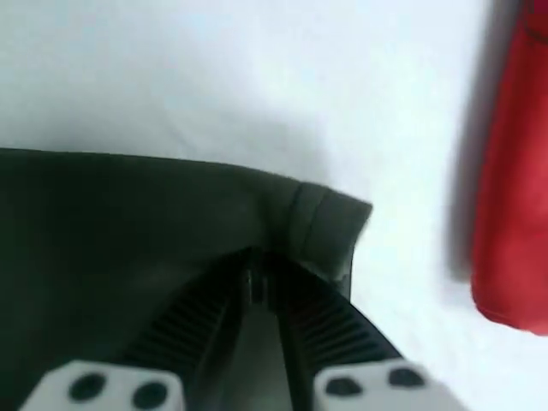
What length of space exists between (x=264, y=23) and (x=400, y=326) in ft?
0.378

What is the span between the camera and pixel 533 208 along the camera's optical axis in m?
0.104

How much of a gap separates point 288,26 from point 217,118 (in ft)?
0.108

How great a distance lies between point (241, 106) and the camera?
0.114 m

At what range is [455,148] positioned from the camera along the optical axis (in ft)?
0.380

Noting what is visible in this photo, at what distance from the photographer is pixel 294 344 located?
3.56 inches

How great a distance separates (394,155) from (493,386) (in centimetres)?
11.0

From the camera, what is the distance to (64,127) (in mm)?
119

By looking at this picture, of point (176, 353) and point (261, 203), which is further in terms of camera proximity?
point (261, 203)

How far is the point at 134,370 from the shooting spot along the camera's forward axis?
76 mm

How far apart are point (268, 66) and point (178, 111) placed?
0.030 m

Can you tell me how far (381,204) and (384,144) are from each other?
20 millimetres

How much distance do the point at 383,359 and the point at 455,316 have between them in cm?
7.3

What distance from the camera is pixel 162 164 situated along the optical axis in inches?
4.80

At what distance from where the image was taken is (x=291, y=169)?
0.398 ft

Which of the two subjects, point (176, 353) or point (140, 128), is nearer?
point (176, 353)

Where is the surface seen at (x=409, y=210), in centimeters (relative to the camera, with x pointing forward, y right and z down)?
(12.5, 4.1, 0.1)

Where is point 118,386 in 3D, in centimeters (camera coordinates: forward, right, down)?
(7.1, -3.0, 3.3)

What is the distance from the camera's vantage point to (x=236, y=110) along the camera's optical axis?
11.5cm

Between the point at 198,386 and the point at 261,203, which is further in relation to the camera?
the point at 261,203

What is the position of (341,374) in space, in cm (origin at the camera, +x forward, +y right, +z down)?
(7.7, 1.2, 3.3)
